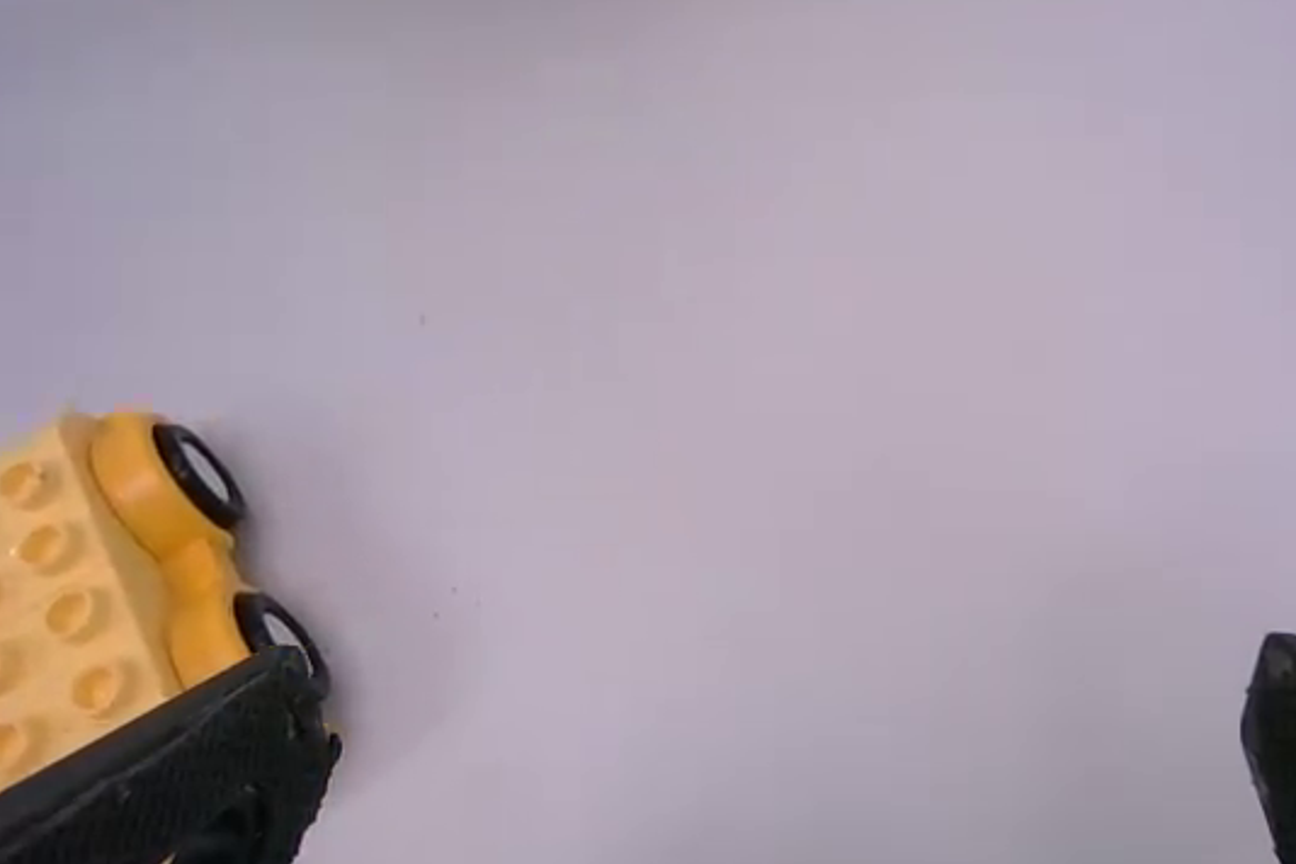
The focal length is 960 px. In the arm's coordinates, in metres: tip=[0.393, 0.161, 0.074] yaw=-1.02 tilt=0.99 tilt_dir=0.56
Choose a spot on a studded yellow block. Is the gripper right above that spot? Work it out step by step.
Studded yellow block: pixel (112, 612)
Where the gripper would land: (791, 805)
Offset right in the picture ≈ -0.125 m
Offset up in the picture ≈ 0.029 m
Picture right, in the arm's axes = (cos(yaw), sin(yaw)) = (cos(-1.02), sin(-1.02)) = (0.523, -0.852)
Picture up, in the arm's axes = (-sin(yaw), cos(yaw)) = (0.852, 0.523)
Move = offset right × picture right + offset up × picture up = -0.125 × (0.523, -0.852) + 0.029 × (0.852, 0.523) = (-0.041, 0.122) m
Target = tip + move = (0.393, 0.161) + (-0.041, 0.122) = (0.352, 0.283) m
Length of the move = √((-0.041)² + 0.122²) = 0.129 m
Lined up (within 0.02 m)? 0.129 ≥ 0.02, so no
